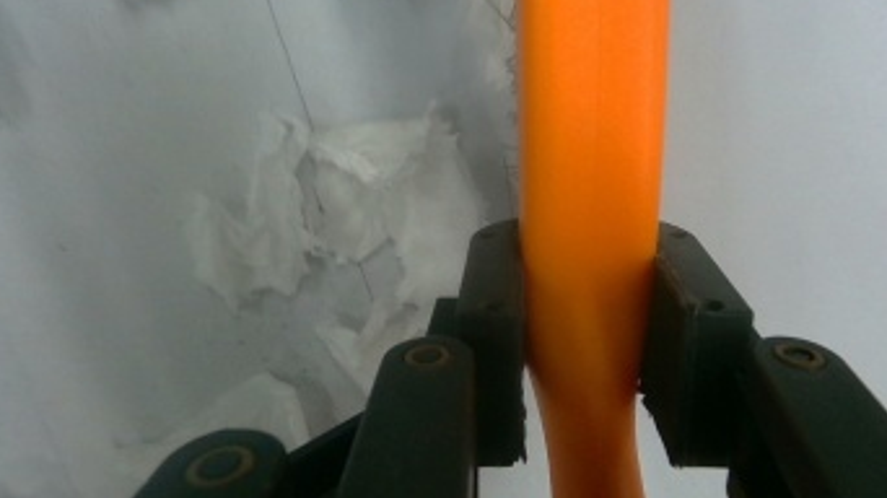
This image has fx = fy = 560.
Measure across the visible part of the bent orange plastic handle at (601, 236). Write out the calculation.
Real size ≈ 2.1 cm
Edge pixels: (522, 236), (654, 236)
Size in the image = 654 - 522 = 132 px
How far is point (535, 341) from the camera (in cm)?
9.4
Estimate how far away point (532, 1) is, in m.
0.08
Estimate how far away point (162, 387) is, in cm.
15.4
